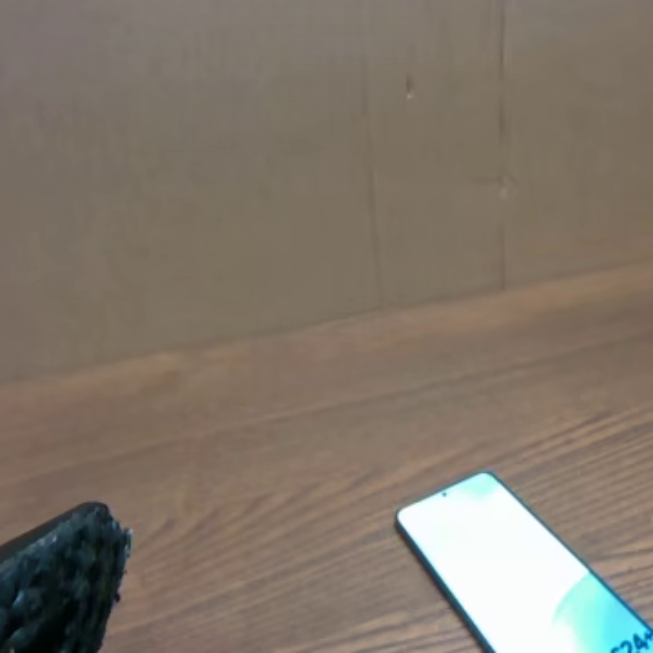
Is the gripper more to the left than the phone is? yes
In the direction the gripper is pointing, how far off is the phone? 15.2 cm
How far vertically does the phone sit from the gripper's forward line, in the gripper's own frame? down by 20.2 cm
